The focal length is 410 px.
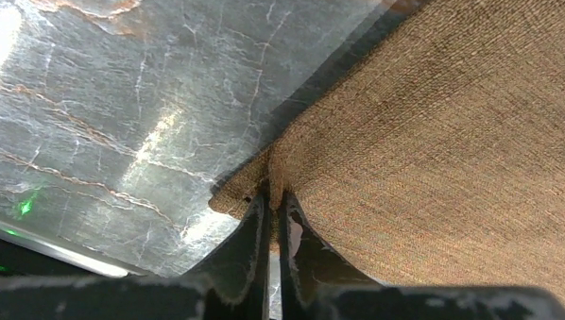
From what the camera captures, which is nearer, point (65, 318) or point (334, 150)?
point (65, 318)

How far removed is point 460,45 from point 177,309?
0.337 feet

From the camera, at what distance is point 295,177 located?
0.144 meters

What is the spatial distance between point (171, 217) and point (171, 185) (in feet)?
0.064

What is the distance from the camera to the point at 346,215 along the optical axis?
159mm

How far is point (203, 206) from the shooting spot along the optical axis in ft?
0.506

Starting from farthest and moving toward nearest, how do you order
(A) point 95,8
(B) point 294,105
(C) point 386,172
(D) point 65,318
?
1. (C) point 386,172
2. (B) point 294,105
3. (A) point 95,8
4. (D) point 65,318

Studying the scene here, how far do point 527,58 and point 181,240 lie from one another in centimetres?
13.8

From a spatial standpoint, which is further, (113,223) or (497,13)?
(113,223)

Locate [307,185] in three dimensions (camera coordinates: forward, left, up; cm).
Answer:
(14.6, -0.9, -0.9)

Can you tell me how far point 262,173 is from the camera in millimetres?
141

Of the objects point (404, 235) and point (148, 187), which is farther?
point (404, 235)

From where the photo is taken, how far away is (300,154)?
0.135 meters

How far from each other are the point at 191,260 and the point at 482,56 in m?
0.140

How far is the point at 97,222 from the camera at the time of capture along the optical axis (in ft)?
0.522

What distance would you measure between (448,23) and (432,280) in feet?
0.446

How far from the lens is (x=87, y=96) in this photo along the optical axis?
4.56 inches

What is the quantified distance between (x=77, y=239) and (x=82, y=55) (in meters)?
0.092

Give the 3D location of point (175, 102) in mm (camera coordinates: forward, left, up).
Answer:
(118, 31, 17)

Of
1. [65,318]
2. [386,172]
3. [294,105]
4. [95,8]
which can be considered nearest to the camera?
[65,318]

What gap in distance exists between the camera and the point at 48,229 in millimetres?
162

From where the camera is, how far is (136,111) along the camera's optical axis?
120mm

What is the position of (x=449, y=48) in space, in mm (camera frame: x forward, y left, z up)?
(108, -44, 30)
